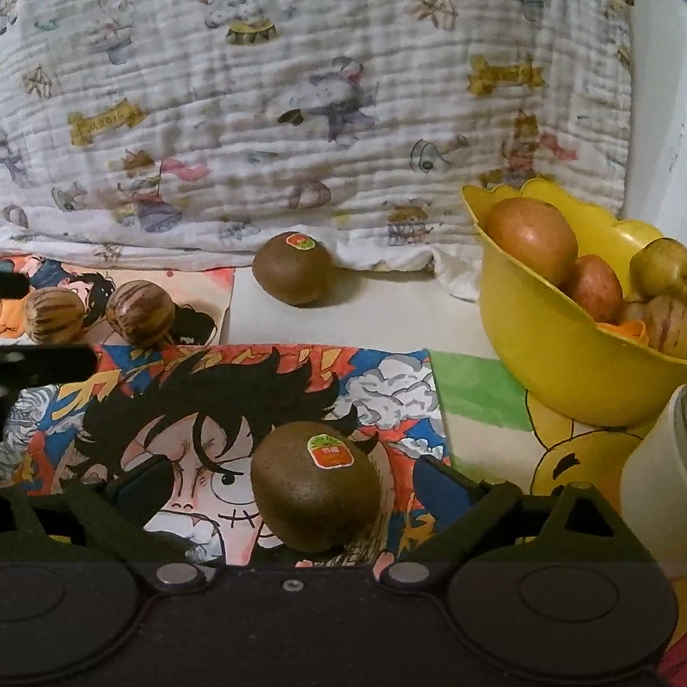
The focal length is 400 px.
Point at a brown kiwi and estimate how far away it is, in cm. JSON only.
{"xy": [316, 489], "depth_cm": 15.9}
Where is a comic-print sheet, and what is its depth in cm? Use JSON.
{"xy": [193, 401], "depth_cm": 24.2}
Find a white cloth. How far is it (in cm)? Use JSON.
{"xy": [235, 132], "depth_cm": 26.1}
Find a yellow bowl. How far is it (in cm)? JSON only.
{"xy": [554, 380], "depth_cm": 19.7}
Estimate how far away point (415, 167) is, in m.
0.269
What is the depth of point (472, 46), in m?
0.185
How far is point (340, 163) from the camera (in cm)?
27.5
